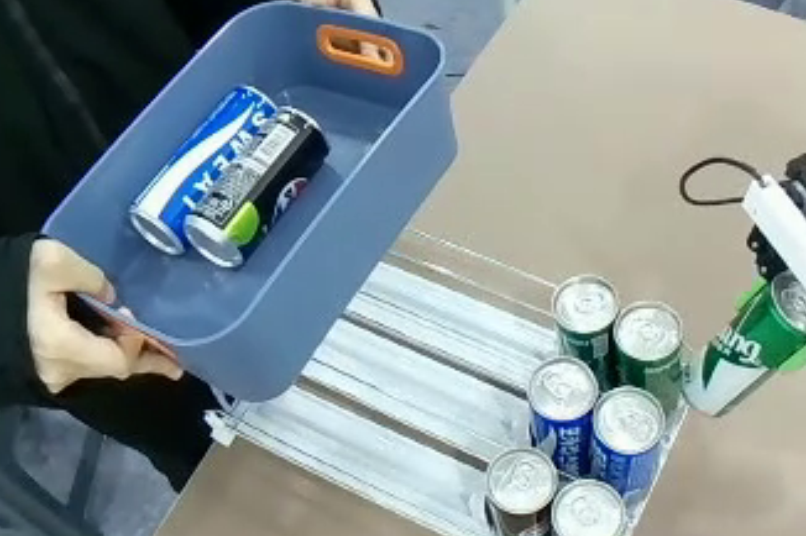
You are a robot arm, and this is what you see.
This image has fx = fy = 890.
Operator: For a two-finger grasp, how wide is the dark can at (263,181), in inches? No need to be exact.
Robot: Around 2 in.
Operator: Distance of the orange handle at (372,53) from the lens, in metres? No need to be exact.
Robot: Around 0.64 m.
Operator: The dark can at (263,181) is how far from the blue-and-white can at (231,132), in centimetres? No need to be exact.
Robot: Around 5 cm.
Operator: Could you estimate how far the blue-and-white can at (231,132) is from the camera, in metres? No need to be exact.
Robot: Around 0.61 m.
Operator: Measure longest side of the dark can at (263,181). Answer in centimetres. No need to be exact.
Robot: Around 12 cm.
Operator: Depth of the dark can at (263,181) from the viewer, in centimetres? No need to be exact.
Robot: Around 59 cm.
